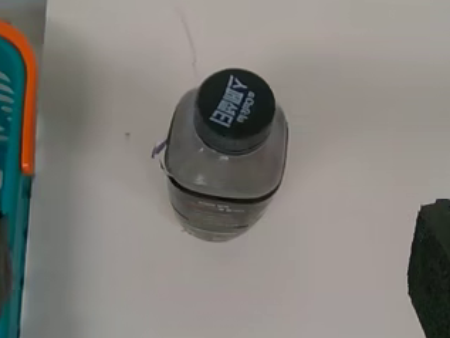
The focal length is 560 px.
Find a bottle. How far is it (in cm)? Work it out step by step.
Pixel: (225, 161)
Edges: (167, 141), (283, 168)
Size in the image = √((283 − 167)² + (168 − 141)²) = 119 px
Real size ≈ 6.3 cm
Depth = focal length × real size ÷ size in the image = 560 × 6.3 ÷ 119 = 29.6 cm
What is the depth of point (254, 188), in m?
0.292
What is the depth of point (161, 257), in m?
0.400
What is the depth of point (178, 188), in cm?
30.1
